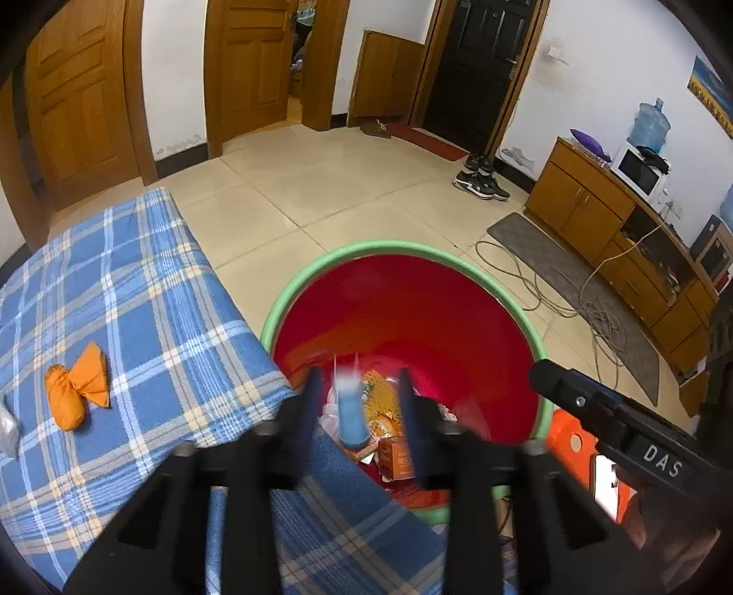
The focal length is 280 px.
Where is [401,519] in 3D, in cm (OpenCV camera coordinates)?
(2.1, 12.1, 12.2)

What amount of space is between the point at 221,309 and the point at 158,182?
1.679 m

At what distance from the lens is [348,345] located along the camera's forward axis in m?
0.372

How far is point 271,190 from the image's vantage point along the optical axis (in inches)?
50.03

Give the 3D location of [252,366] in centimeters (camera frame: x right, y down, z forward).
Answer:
(-6.9, 4.0, 16.5)

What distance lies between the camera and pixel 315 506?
12.1 centimetres

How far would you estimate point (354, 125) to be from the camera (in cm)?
205.7

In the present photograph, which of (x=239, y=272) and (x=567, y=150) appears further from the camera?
(x=567, y=150)

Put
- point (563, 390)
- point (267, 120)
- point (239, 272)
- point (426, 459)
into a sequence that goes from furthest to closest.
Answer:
point (267, 120), point (239, 272), point (563, 390), point (426, 459)

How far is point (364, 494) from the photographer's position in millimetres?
129

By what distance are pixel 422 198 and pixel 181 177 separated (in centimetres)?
139.6

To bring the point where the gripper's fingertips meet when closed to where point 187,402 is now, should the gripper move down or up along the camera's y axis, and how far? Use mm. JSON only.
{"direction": "down", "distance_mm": 27}

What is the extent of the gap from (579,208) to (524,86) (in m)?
1.128

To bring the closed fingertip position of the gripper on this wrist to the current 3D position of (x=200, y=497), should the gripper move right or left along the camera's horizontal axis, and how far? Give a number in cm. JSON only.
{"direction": "left", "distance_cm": 4.7}

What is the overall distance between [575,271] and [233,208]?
184.3cm

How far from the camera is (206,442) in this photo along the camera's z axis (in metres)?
0.130

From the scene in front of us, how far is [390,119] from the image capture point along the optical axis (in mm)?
2214

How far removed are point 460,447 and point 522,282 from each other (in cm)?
127.1

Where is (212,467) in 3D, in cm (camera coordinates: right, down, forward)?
(-4.6, 5.0, 6.5)

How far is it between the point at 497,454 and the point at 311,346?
0.252m

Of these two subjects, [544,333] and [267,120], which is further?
[267,120]

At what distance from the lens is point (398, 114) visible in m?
2.222

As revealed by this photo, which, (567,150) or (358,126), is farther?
(358,126)

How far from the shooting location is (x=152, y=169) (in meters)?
1.165

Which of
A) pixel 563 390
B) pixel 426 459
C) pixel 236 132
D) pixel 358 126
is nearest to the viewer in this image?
pixel 426 459

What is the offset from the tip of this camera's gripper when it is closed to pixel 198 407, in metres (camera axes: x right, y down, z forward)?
(-0.100, 0.029, 0.011)

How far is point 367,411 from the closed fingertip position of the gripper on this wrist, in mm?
278
